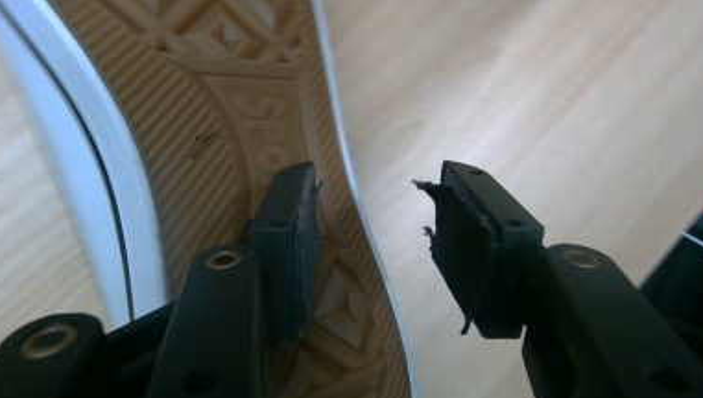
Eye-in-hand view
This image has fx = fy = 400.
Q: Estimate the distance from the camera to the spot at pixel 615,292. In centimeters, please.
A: Approximately 6.6 centimeters.
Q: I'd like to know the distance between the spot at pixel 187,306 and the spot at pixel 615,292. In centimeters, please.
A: Approximately 7.0 centimeters.
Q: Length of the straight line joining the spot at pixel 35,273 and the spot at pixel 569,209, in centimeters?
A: Approximately 21.8 centimeters.
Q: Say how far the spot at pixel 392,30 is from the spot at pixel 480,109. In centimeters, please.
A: Approximately 5.1 centimeters.
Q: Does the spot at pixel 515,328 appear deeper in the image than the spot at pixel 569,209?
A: No.
